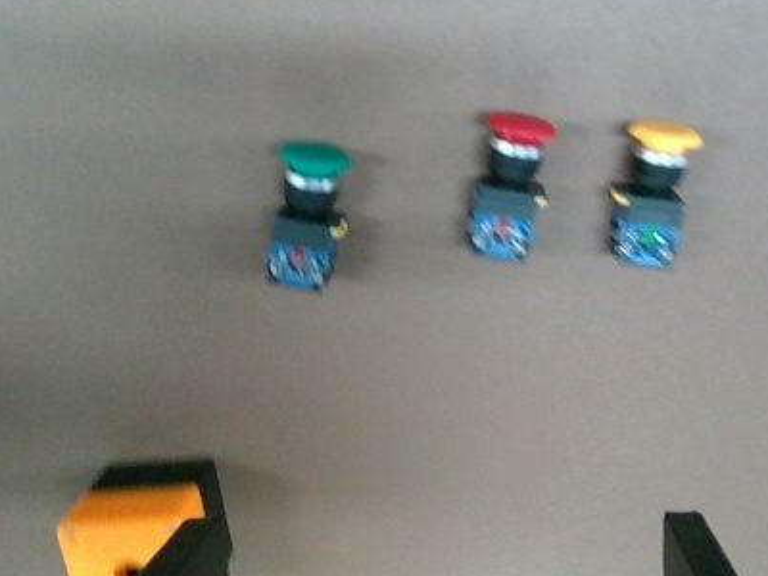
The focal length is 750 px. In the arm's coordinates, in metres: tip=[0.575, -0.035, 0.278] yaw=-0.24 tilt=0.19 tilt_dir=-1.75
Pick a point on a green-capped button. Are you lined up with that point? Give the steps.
Green-capped button: at (312, 158)
Spot straight below the gripper: (464, 213)
Offset right in the image ≈ -0.079 m
Offset up in the image ≈ 0.037 m
Image right, in the arm's axes = (cos(yaw), sin(yaw)) = (cos(-0.24), sin(-0.24)) = (0.971, -0.238)
Image up, in the arm's axes = (-sin(yaw), cos(yaw)) = (0.238, 0.971)
Move = offset right * image right + offset up * image up = -0.079 * (0.971, -0.238) + 0.037 * (0.238, 0.971) = (-0.068, 0.055) m
New position = tip + move = (0.575, -0.035) + (-0.068, 0.055) = (0.507, 0.020) m
Distance to move = sqrt((-0.068)^2 + 0.055^2) = 0.087 m
Lined up (within 0.02 m)? 0.087 >= 0.02, so no
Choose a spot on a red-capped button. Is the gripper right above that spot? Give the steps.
Red-capped button: at (513, 127)
Spot straight below the gripper: (464, 213)
Offset right in the image ≈ 0.027 m
Offset up in the image ≈ 0.052 m
Image right, in the arm's axes = (cos(yaw), sin(yaw)) = (cos(-0.24), sin(-0.24)) = (0.971, -0.238)
Image up, in the arm's axes = (-sin(yaw), cos(yaw)) = (0.238, 0.971)
Move = offset right * image right + offset up * image up = 0.027 * (0.971, -0.238) + 0.052 * (0.238, 0.971) = (0.039, 0.044) m
New position = tip + move = (0.575, -0.035) + (0.039, 0.044) = (0.614, 0.009) m
Distance to move = sqrt(0.039^2 + 0.044^2) = 0.059 m
Lined up (within 0.02 m)? 0.059 >= 0.02, so no
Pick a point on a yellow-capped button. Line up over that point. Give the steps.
Yellow-capped button: at (663, 137)
Spot straight below the gripper: (464, 213)
Offset right in the image ≈ 0.107 m
Offset up in the image ≈ 0.047 m
Image right, in the arm's axes = (cos(yaw), sin(yaw)) = (cos(-0.24), sin(-0.24)) = (0.971, -0.238)
Image up, in the arm's axes = (-sin(yaw), cos(yaw)) = (0.238, 0.971)
Move = offset right * image right + offset up * image up = 0.107 * (0.971, -0.238) + 0.047 * (0.238, 0.971) = (0.115, 0.020) m
New position = tip + move = (0.575, -0.035) + (0.115, 0.020) = (0.690, -0.015) m
Distance to move = sqrt(0.115^2 + 0.020^2) = 0.117 m
Already lined up (within 0.02 m)? 0.117 >= 0.02, so no
